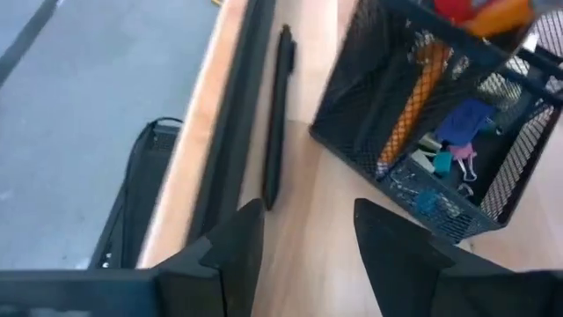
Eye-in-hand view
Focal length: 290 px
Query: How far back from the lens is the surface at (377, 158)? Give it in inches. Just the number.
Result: 6.1
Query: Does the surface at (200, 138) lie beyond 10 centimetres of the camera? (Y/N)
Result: Y.
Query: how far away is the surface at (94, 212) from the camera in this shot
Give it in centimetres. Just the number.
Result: 103.0
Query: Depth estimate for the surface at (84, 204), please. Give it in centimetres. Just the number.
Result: 104.1
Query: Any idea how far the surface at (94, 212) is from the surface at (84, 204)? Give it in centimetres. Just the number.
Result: 5.2
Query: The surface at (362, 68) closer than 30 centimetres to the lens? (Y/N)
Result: Y.
